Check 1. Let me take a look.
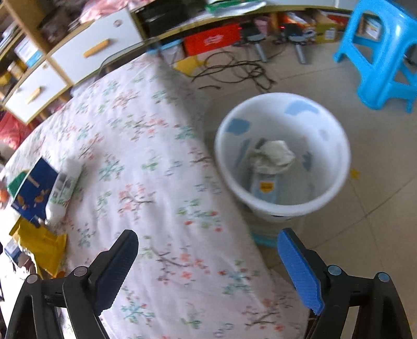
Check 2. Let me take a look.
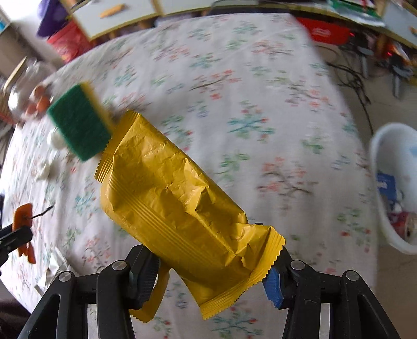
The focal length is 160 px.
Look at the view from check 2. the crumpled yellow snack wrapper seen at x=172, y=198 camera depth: 8.1 centimetres
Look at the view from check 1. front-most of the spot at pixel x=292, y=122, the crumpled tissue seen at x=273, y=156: the spot at pixel x=292, y=122
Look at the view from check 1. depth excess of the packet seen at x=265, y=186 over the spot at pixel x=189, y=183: 11.8 centimetres
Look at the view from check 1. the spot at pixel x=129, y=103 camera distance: 28.6 centimetres
